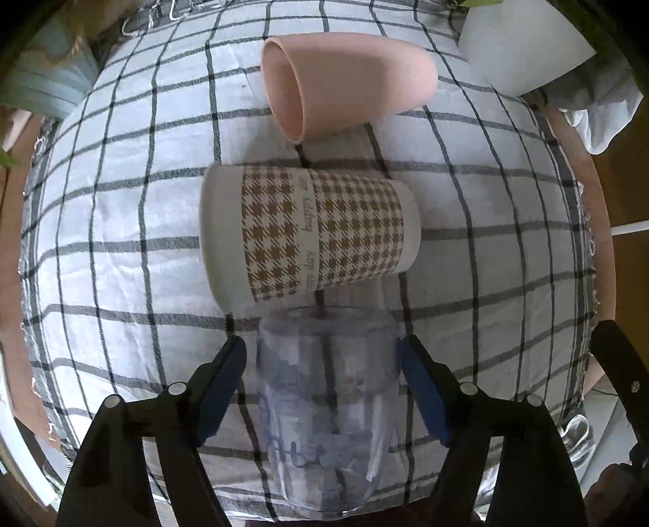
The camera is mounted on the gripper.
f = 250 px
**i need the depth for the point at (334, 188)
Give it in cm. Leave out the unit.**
9.9

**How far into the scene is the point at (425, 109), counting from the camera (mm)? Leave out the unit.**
165

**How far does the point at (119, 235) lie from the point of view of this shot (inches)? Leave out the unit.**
5.6

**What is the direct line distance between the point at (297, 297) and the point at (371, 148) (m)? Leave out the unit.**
0.116

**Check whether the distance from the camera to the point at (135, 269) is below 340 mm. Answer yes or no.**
Yes

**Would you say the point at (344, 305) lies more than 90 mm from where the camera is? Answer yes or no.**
Yes

